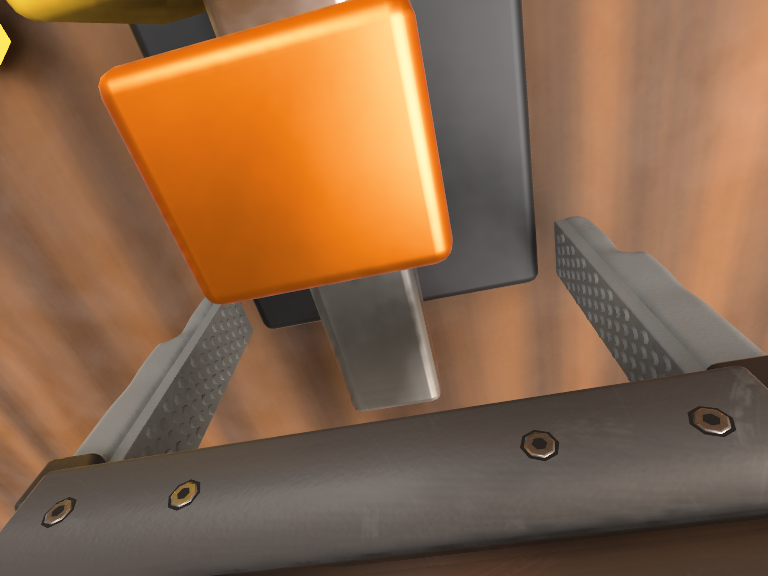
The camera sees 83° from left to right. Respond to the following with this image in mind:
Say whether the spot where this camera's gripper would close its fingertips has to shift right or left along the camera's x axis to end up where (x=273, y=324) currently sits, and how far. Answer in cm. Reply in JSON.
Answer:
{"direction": "left", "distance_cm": 4.3}

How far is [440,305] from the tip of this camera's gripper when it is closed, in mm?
37

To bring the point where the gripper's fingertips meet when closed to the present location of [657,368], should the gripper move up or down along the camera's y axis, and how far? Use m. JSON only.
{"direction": "down", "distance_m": 0.019}

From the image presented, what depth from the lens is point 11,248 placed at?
17.2 centimetres

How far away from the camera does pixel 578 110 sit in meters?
0.14

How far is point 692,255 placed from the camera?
16.8 centimetres

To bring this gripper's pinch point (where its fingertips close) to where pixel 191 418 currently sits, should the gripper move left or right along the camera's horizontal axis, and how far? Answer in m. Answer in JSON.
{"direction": "left", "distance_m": 0.054}

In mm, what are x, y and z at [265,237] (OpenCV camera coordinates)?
(-17, -7, 62)

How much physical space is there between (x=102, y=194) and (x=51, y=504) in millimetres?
126

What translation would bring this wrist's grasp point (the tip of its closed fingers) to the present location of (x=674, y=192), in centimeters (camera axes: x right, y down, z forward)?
(10.1, -3.1, 0.3)

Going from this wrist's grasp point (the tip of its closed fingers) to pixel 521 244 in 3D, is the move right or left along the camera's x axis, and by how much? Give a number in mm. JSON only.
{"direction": "right", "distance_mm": 41}

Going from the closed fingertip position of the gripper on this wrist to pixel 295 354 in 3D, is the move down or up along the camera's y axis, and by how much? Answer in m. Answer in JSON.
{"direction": "down", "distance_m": 0.033}

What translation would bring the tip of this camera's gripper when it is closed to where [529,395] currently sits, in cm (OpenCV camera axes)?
(6.6, 5.4, 5.4)

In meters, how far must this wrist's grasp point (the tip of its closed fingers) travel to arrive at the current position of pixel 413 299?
0.06

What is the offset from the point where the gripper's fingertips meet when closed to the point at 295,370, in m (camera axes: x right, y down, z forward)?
(-0.044, 0.041, 0.049)

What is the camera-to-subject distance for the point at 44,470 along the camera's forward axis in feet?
0.29

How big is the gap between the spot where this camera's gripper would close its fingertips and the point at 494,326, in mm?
59

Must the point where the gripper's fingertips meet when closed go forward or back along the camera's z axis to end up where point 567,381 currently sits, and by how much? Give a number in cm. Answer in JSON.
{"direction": "forward", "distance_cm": 4.9}

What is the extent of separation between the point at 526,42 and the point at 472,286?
77 mm

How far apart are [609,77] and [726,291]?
0.337 ft
